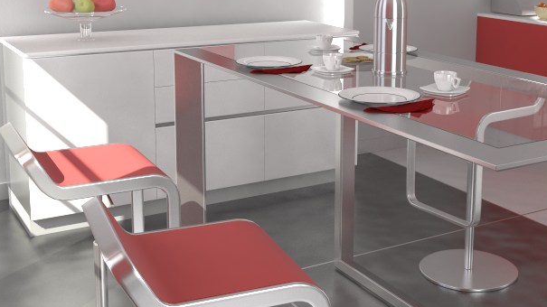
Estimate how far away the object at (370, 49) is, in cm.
293.6
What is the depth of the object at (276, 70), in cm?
249.5
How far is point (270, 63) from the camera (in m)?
2.604
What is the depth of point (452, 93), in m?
2.199
